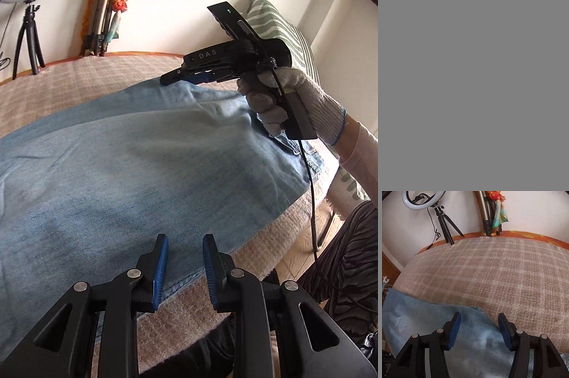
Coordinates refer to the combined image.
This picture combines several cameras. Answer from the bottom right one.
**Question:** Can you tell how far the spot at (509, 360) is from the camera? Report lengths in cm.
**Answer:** 8.0 cm

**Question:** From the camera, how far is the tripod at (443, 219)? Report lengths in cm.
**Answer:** 28.7 cm

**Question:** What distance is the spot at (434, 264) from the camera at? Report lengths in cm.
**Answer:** 31.0 cm

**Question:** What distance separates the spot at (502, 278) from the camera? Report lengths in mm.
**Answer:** 177 mm

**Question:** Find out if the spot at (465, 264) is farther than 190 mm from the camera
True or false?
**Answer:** true

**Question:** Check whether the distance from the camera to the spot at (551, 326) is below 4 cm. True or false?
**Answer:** false

